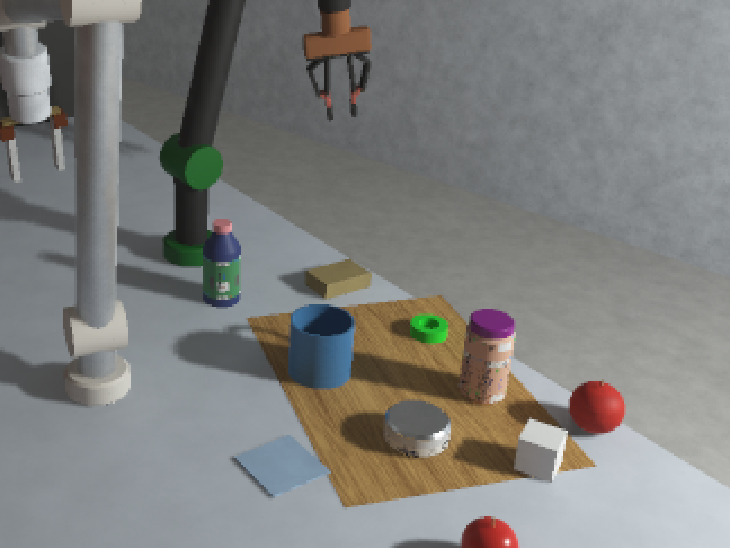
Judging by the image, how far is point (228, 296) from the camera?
62.05 inches

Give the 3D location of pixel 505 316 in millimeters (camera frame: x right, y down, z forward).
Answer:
(191, 57, 1380)

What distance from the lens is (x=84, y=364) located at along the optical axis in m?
1.30

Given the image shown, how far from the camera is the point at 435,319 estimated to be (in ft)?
5.14

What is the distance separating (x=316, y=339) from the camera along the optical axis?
1.36 metres

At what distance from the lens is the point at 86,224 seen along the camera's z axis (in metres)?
1.17

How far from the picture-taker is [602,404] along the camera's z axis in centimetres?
133.0

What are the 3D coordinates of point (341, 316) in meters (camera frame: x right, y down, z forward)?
(-0.035, 0.062, 1.436)

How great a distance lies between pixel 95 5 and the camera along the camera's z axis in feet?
3.23

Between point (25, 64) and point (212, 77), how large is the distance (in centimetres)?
31.6

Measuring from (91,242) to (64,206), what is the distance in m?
0.75

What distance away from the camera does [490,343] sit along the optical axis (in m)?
1.35

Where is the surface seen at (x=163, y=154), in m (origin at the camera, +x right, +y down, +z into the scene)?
(-0.345, -0.206, 1.647)

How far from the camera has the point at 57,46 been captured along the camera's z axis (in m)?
2.26
